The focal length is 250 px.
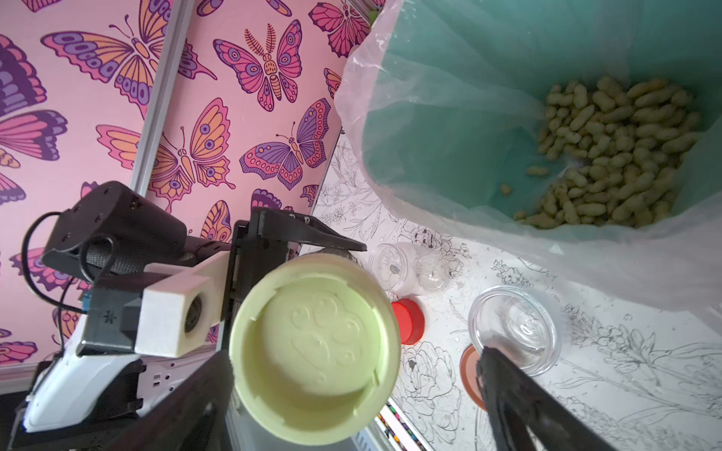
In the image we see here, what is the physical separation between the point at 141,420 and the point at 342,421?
0.252 ft

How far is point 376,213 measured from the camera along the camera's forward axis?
1.822ft

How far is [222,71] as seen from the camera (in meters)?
0.566

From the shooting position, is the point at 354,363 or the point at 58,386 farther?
the point at 58,386

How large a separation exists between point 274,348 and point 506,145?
388 mm

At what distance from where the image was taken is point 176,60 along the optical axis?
0.496 m

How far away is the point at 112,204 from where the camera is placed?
0.180 metres

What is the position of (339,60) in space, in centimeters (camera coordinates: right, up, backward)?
(-4.3, 42.3, -71.6)

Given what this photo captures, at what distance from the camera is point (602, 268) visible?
102 mm

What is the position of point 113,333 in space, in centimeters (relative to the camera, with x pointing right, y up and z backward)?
(-11.2, -4.9, -11.8)

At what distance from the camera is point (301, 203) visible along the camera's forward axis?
0.793 metres

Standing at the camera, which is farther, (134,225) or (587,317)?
(587,317)

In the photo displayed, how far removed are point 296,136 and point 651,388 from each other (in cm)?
75.1

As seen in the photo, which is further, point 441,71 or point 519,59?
point 519,59

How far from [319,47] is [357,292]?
73.0 centimetres

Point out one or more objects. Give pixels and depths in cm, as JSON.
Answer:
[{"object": "lid", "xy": [316, 348], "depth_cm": 11.9}]

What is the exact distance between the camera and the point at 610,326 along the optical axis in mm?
276

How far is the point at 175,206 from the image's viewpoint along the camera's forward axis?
600mm
